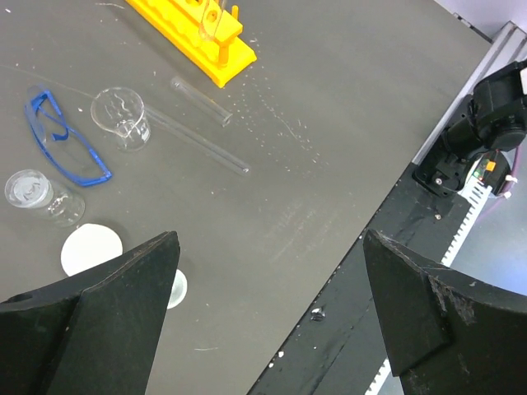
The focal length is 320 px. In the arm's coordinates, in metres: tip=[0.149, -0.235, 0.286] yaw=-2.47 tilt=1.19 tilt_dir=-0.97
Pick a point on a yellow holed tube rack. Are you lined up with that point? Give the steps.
Yellow holed tube rack: at (222, 57)
Where the gripper would land if it went straight down: (236, 279)
Gap right in the picture ≈ -0.031 m
Gap up in the picture ≈ 0.293 m
Picture right, in the arm's axes = (cos(yaw), sin(yaw)) = (cos(-2.47), sin(-2.47)) = (-0.783, -0.622)
Picture up, in the arm's axes = (-sin(yaw), cos(yaw)) = (0.622, -0.783)
Move = gap right × picture right + gap up × picture up = -0.031 × (-0.783, -0.622) + 0.293 × (0.622, -0.783) = (0.207, -0.210) m
New position = tip + move = (0.149, -0.235) + (0.207, -0.210) = (0.356, -0.445) m
Length of the move = √(0.207² + (-0.210)²) = 0.295 m
Lined up (within 0.02 m)? 0.295 ≥ 0.02, so no
